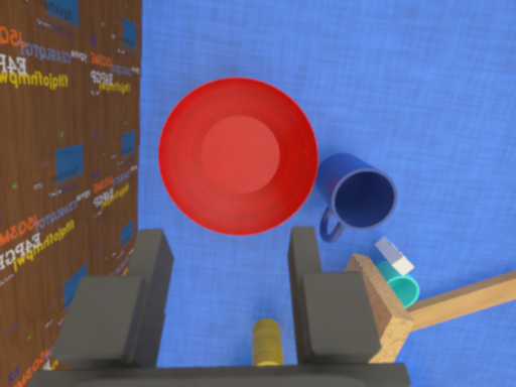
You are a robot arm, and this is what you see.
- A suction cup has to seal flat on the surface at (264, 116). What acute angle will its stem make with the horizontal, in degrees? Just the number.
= 51
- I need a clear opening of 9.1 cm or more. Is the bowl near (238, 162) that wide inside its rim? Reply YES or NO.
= YES.
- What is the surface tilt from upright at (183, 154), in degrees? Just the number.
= 48
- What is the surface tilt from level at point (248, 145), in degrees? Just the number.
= 0
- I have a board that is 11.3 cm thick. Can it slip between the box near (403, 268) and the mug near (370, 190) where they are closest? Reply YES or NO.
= NO.
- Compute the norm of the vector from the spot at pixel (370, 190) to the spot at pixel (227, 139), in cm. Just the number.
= 18.6
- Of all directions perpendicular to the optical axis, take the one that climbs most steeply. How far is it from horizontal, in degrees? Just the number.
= 17
